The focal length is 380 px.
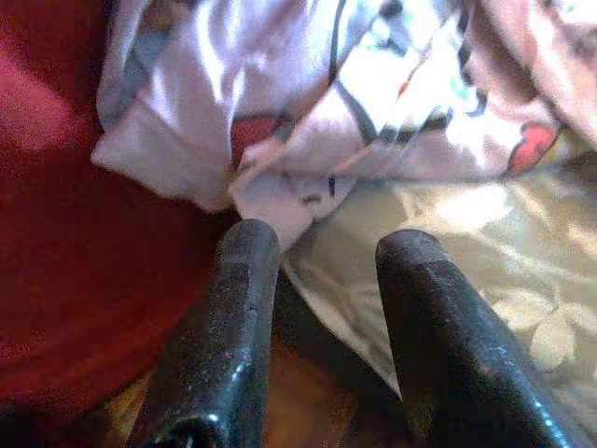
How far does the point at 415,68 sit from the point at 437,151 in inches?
2.43

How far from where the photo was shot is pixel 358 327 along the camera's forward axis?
0.383 metres

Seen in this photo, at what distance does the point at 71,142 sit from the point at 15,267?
11.6cm

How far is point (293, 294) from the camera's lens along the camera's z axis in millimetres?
438

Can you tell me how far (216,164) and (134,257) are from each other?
19.2 centimetres

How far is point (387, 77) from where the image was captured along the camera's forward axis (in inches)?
9.66

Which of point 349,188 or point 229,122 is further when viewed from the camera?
point 349,188

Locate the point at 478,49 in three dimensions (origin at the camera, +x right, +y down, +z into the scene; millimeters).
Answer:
(144, -142, 304)

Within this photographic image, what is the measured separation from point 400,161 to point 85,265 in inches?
11.49

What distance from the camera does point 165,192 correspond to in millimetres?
278

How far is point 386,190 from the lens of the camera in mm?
288

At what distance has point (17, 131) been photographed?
0.220m

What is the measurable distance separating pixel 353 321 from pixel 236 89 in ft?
0.823

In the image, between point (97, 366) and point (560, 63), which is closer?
point (560, 63)

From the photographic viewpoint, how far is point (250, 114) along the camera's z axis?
0.816 feet

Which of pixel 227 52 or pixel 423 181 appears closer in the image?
pixel 227 52

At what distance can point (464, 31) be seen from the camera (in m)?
0.304

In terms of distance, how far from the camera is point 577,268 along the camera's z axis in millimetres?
277

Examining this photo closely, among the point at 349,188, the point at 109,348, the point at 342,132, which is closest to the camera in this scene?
the point at 342,132

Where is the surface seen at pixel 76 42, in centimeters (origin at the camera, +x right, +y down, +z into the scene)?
(-13.3, -10.8, 22.5)

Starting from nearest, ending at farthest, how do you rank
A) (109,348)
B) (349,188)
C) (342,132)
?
(342,132) < (349,188) < (109,348)

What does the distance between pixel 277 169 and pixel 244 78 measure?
6.6cm

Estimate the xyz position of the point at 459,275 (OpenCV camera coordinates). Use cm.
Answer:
(3.2, 1.0, 7.6)
